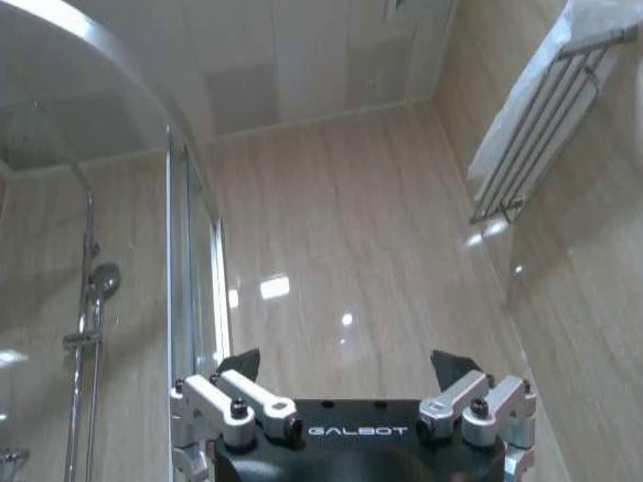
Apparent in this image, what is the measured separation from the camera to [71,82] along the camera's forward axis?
1.28 m

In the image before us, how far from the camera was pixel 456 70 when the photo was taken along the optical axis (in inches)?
58.35

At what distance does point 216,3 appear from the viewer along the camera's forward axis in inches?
47.73

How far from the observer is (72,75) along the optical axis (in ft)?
4.15

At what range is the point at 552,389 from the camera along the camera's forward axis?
1.14 metres

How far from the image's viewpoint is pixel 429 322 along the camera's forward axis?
1314 millimetres

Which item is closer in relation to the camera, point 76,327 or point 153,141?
point 76,327

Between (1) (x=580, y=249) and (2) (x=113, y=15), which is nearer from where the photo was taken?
(1) (x=580, y=249)

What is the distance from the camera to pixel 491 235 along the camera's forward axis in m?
1.37

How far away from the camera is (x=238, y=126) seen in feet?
5.19

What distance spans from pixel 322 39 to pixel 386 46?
27.7cm

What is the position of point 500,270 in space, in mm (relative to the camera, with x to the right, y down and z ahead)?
(684, 86, 1342)

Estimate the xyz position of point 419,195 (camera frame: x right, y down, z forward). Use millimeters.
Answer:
(425, -143, 1524)

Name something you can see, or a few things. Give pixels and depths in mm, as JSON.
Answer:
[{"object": "wall towel rack", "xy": [544, 104], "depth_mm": 845}]

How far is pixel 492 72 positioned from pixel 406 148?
44.7cm

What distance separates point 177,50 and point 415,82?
1007 mm

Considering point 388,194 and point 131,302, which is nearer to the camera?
point 131,302

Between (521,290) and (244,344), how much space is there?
38.67 inches
